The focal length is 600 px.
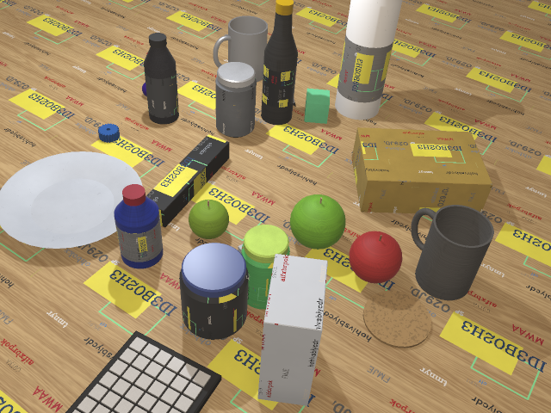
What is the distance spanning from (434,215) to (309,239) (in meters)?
0.179

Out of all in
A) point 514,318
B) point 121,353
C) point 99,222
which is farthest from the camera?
point 99,222

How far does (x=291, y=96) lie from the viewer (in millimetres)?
1108

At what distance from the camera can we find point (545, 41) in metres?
1.448

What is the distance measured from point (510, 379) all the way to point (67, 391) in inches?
21.86

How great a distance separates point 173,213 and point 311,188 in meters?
0.237

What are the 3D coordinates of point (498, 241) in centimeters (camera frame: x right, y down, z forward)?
(35.3, 5.5, 94.8)

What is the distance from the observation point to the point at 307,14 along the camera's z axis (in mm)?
1478

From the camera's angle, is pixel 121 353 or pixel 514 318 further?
pixel 514 318

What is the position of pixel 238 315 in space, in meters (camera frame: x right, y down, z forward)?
(-0.047, 0.140, 0.768)

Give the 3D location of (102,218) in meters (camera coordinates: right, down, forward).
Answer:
(-0.268, 0.019, 0.927)

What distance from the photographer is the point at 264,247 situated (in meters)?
0.758

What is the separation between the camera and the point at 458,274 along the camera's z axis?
0.817 meters

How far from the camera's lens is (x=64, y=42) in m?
1.310

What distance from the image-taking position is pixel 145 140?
1079 millimetres

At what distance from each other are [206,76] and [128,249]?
530 mm

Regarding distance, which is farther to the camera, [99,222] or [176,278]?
[99,222]

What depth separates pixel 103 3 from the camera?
1.456 meters

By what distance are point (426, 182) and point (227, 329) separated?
39.2cm

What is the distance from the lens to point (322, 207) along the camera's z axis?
86.9 centimetres

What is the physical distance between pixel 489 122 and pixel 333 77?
0.330 m

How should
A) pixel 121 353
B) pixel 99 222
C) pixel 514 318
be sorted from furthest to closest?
pixel 99 222
pixel 514 318
pixel 121 353
